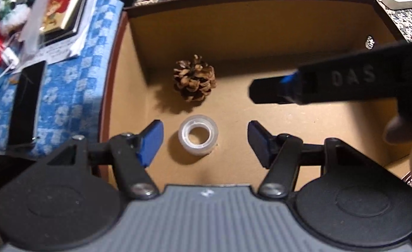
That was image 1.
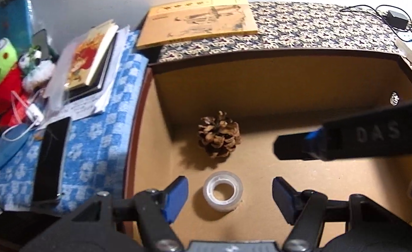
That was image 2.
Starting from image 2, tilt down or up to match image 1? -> down
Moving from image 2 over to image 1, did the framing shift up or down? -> down
